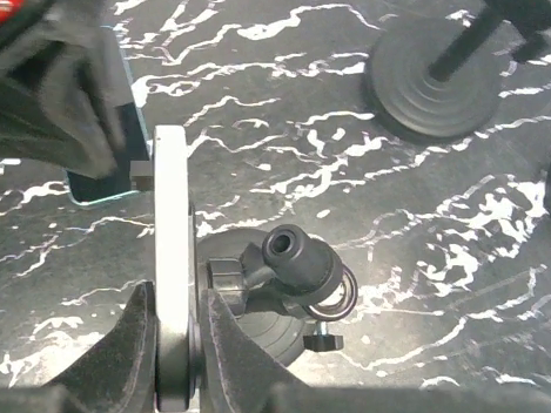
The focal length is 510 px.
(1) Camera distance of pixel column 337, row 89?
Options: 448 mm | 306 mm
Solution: 448 mm
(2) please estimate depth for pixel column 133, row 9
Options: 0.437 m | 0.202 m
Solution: 0.437 m
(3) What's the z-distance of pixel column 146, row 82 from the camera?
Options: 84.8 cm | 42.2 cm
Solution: 42.2 cm
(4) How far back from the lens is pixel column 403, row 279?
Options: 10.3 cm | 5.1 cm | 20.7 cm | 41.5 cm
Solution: 41.5 cm
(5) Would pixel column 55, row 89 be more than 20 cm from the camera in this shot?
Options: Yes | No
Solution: No
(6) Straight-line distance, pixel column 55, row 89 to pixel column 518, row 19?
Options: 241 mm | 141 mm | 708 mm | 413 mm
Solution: 241 mm
